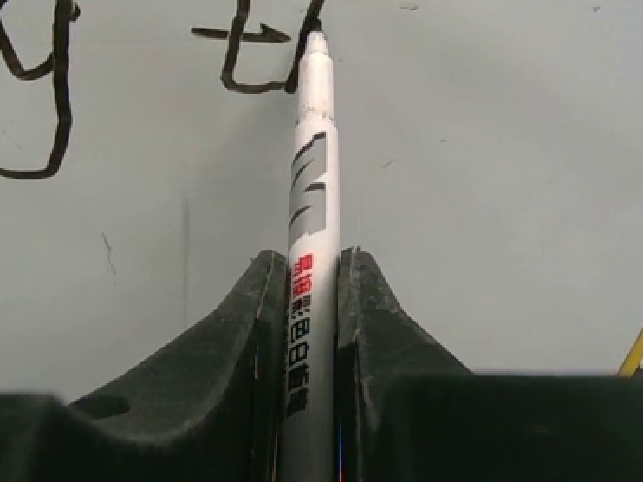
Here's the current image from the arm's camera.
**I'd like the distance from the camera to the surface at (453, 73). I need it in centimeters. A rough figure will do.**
roughly 19 cm

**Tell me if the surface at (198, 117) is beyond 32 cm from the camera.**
no

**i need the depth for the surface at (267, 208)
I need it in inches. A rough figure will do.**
roughly 9 in

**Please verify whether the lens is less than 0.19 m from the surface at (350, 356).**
yes

